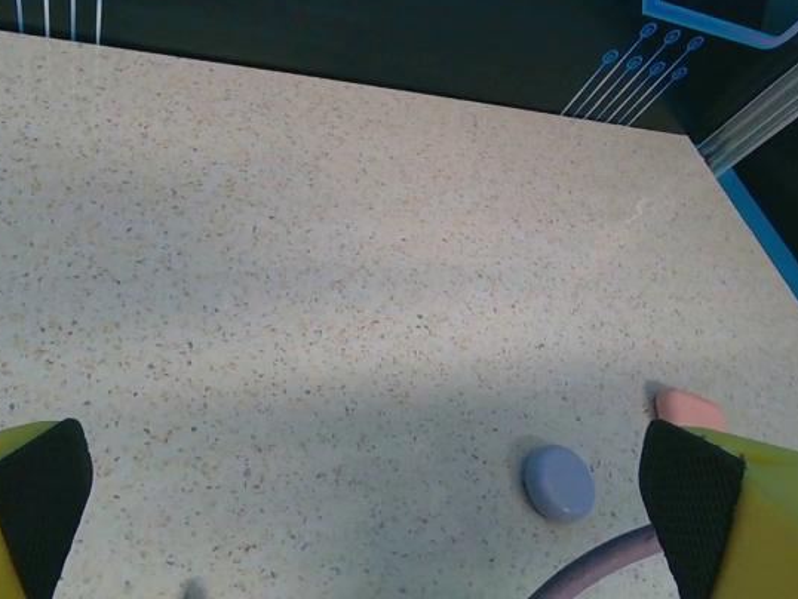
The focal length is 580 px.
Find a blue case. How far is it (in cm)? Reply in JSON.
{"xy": [558, 482], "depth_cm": 37.8}
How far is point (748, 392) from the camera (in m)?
0.528
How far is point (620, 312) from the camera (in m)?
0.525
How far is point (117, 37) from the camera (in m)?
0.475
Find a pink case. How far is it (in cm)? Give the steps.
Location: (688, 406)
Endpoints: (653, 398), (726, 423)
Size in pixels = sqrt((726 - 653)^2 + (423 - 398)^2) = 77 px
Physical size ≈ 6.1 cm
Depth = focal length * physical size / size in pixels = 580 * 6.1 / 77 = 45.9 cm
